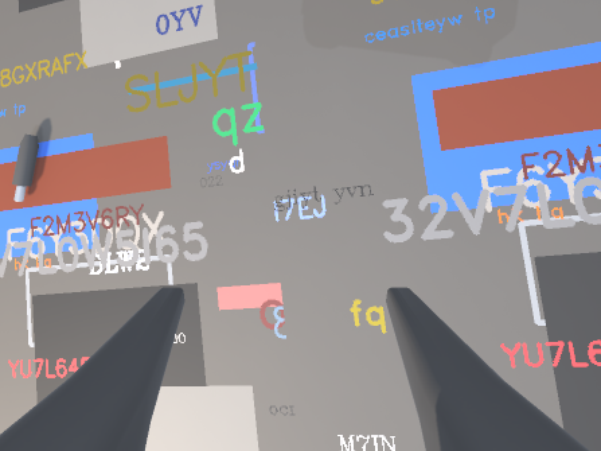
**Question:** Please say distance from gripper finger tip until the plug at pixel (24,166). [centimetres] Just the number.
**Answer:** 24

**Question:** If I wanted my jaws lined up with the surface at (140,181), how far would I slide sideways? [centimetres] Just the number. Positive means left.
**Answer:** +9

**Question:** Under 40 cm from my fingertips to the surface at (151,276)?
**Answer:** yes

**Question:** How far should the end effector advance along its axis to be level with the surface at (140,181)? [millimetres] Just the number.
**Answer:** 155

